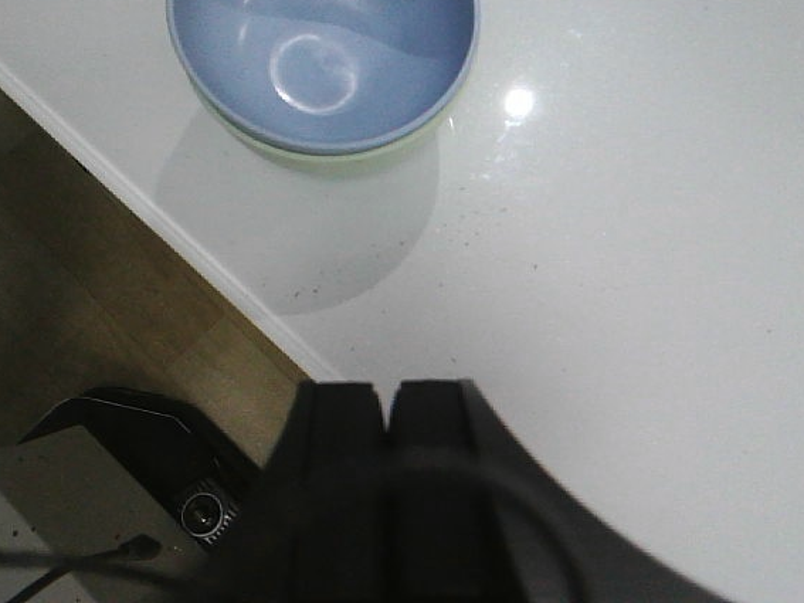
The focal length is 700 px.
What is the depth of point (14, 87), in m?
0.375
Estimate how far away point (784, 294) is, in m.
0.335
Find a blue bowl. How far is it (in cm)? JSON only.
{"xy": [326, 34], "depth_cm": 36.6}
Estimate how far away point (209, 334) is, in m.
1.108
